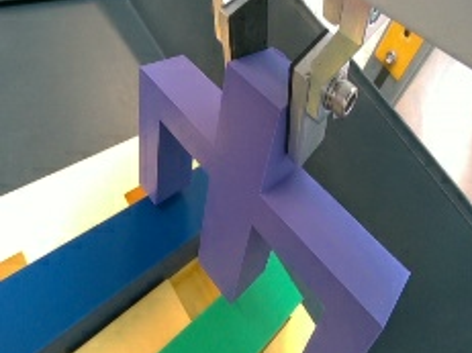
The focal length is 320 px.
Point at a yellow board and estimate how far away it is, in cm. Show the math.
Location: (401, 43)
Opposite edges: (380, 41), (411, 60)
Size in the image = √((411 − 380)² + (60 − 41)²) = 36 px
Physical size ≈ 3.2 cm
Distance from the camera = focal length × physical size / size in the image = 320 × 3.2 / 36 = 28.4 cm
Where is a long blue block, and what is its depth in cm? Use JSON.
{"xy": [54, 307], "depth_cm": 17.2}
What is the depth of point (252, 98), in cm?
12.9
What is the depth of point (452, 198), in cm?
25.0
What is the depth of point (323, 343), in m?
0.142
